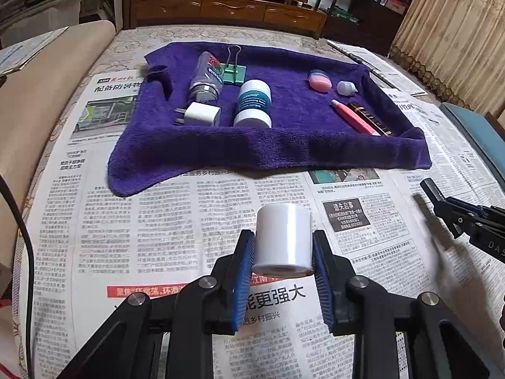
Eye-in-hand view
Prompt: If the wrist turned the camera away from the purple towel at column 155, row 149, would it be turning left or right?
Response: right

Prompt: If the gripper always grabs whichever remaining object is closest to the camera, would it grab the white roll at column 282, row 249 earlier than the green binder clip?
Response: yes

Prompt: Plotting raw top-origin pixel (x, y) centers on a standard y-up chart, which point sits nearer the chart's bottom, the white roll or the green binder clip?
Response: the green binder clip

